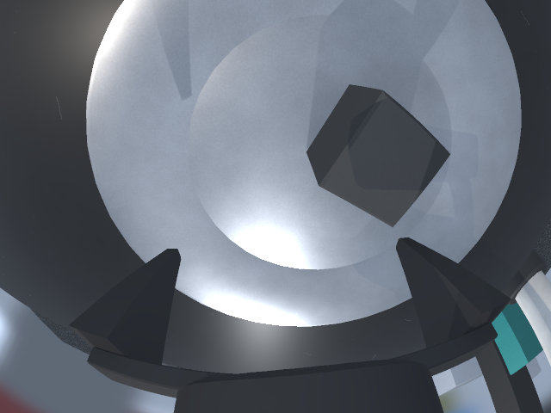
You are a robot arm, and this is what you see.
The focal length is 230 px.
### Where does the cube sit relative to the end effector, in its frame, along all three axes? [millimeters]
Right 26 millimetres, then up 40 millimetres, then back 0 millimetres

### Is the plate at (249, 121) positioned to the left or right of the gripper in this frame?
Left

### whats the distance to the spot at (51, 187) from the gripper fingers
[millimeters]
188 millimetres

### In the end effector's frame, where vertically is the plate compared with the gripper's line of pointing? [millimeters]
Up 43 millimetres

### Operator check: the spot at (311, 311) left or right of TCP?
Right

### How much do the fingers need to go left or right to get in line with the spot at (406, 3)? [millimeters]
Right 53 millimetres

